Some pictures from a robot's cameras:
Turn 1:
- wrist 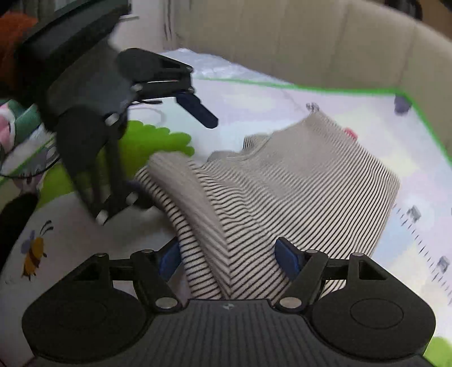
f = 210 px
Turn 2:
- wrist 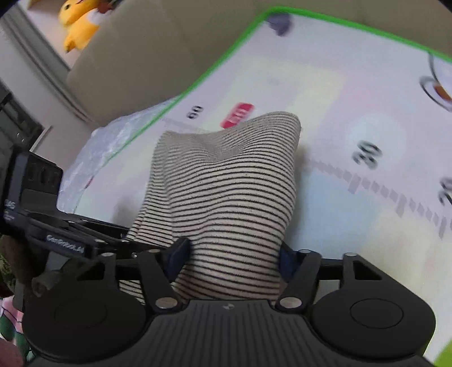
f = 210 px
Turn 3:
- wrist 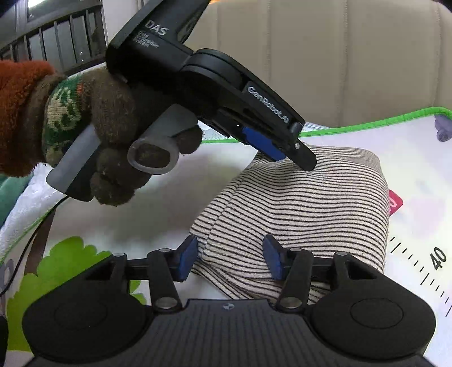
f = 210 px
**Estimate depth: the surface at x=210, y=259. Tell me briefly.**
Roughly 127 mm from the viewpoint.

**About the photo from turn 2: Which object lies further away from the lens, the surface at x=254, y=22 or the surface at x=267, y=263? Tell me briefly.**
The surface at x=254, y=22, I'd say.

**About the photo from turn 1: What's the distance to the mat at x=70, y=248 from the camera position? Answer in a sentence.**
The camera is 165 mm from the mat at x=70, y=248.

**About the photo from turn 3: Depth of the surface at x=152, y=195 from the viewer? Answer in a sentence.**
That's 261 mm.

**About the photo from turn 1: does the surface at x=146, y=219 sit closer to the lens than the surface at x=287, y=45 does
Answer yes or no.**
yes

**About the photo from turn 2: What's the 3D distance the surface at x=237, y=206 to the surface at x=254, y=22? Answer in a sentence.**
The distance is about 373 mm.

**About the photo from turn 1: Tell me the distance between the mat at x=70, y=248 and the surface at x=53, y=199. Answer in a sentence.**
It comes to 89 mm.

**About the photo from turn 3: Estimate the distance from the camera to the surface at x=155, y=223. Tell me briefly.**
226 mm or so.

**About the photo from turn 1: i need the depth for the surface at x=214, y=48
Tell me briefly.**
Approximately 636 mm.

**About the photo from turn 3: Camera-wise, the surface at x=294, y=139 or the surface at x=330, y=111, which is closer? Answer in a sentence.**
The surface at x=294, y=139 is closer.

